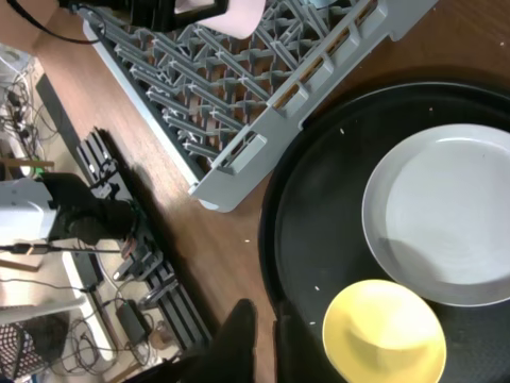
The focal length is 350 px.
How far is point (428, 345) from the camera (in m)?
0.350
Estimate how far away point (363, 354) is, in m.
0.386
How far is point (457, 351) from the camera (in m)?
0.354
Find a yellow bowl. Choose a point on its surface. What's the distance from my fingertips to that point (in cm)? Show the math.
Where the fingertips would meet: pixel (261, 317), depth ≈ 9.5 cm
Yellow bowl: pixel (383, 330), depth ≈ 38.5 cm
Forward = object depth - fingertip depth = 38.5 - 9.5 = 29.0 cm
Right of the fingertips ≈ 13.5 cm
Down from the fingertips ≈ 12.1 cm
Straight-line distance = sqrt(forward^2 + right^2 + down^2) = sqrt(29.0^2 + 13.5^2 + 12.1^2) = 34.2 cm
